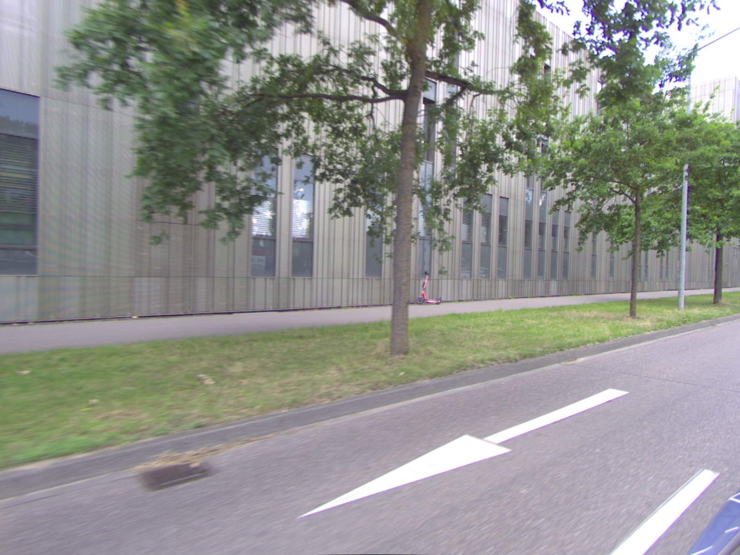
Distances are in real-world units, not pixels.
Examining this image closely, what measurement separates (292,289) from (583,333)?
26.7 ft

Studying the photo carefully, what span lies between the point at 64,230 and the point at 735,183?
23.2 m

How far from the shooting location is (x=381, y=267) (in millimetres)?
16192

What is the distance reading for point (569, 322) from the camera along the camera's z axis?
12.2 m

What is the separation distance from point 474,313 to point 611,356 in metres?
5.39

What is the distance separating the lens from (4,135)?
9.49 meters

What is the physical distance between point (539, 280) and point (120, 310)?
62.0 feet

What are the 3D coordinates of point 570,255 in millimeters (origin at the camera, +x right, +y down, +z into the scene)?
(11028, -1134, 25091)

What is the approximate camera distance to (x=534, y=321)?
11980mm

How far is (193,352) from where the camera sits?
765cm

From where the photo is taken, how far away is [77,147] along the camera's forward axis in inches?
405

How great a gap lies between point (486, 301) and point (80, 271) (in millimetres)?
14383

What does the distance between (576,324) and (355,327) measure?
5625 mm

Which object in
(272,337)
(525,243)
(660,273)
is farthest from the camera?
(660,273)

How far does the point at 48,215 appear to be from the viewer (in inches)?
393

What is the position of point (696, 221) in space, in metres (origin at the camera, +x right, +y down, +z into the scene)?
(13.38, -2.19, 18.58)

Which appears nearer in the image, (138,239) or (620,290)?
(138,239)

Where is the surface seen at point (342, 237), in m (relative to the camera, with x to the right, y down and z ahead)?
(-0.88, -1.26, 15.09)

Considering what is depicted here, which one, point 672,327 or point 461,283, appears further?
point 461,283

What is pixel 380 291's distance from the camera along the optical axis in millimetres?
16296

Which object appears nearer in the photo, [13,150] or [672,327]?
[13,150]

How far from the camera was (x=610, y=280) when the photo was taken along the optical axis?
93.7 feet

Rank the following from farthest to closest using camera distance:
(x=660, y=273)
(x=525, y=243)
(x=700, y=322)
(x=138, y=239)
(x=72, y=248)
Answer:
(x=660, y=273) → (x=525, y=243) → (x=700, y=322) → (x=138, y=239) → (x=72, y=248)
